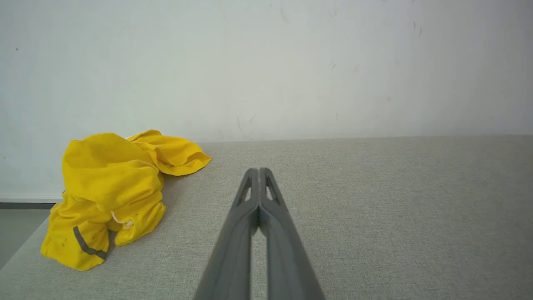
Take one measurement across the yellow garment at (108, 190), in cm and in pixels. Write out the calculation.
True span ~ 12.9 cm
Endpoints: (64, 154), (154, 228)
Span in pixels = sqrt((154 - 64)**2 + (228 - 154)**2) = 117 px
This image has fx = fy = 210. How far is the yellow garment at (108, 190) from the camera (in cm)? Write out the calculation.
Distance = focal length * true span / span in pixels = 210 * 12.9 / 117 = 23.2 cm
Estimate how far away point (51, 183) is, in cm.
71.7
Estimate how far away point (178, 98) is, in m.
0.524
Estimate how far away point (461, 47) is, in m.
0.437
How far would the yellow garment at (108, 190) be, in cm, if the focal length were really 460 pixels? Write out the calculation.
Distance = focal length * true span / span in pixels = 460 * 12.9 / 117 = 50.7 cm
